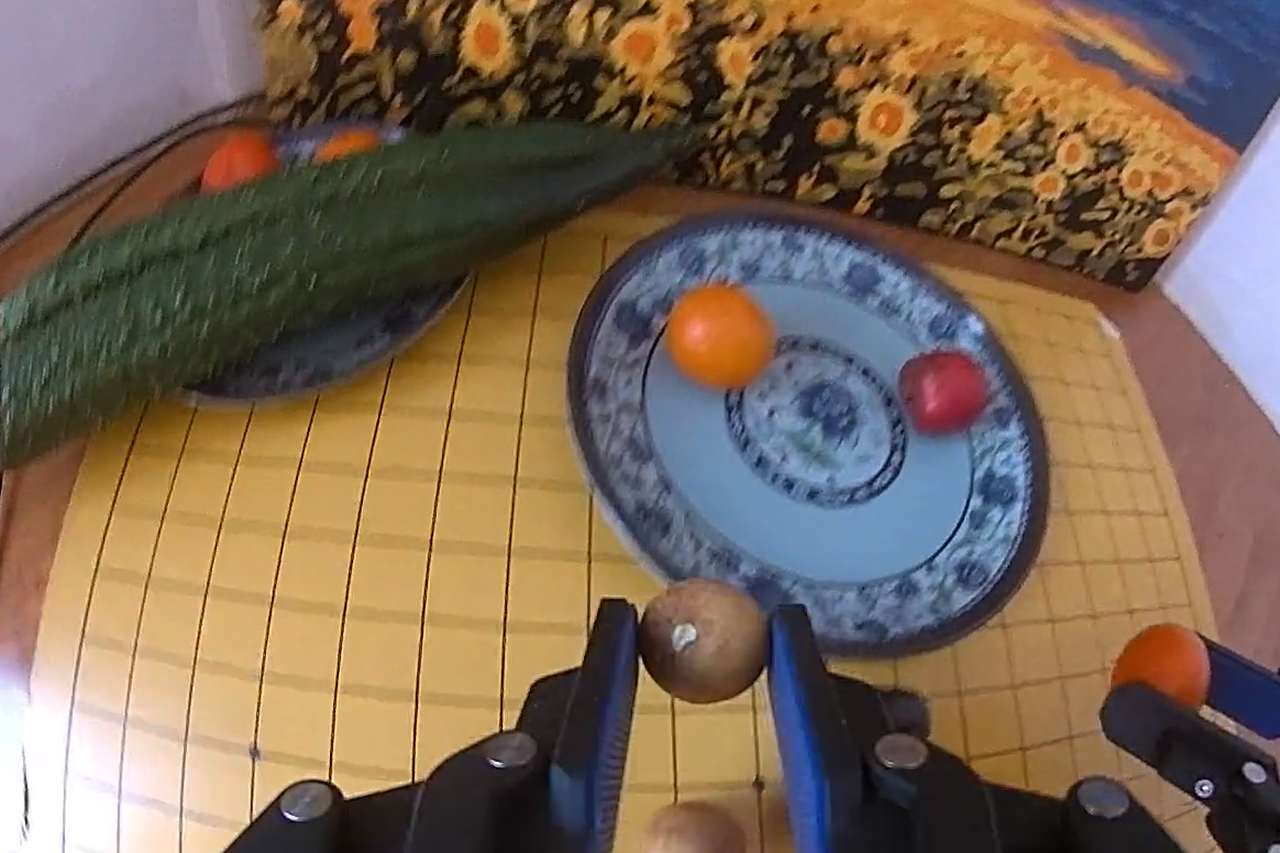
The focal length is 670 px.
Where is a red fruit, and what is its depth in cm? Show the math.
Pixel: (944, 389)
Edges: (936, 351), (957, 432)
Span in pixels = √((957 − 936)² + (432 − 351)²) = 84 px
Real span ≈ 2.9 cm
Distance = focal length × real span / span in pixels = 670 × 2.9 / 84 = 23.1 cm
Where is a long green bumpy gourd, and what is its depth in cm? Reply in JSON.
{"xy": [283, 270], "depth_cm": 16.2}
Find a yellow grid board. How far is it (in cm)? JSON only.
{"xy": [339, 633], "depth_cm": 16.5}
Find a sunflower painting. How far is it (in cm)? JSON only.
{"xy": [780, 26], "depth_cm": 22.8}
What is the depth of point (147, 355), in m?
0.144
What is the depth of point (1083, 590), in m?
0.228
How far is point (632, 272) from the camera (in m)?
0.230
